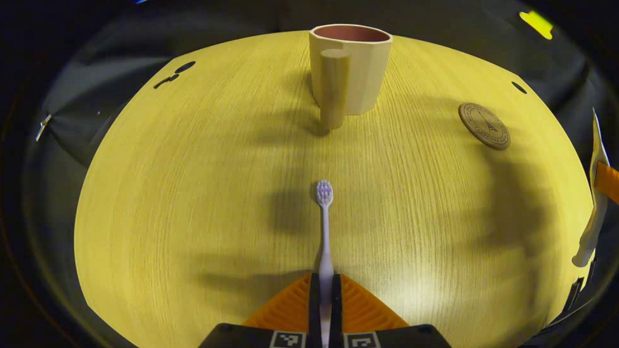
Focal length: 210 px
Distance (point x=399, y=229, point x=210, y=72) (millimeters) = 400
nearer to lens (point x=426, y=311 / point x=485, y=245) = point x=426, y=311
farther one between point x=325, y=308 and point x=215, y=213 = point x=215, y=213
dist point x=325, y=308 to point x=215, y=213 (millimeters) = 130
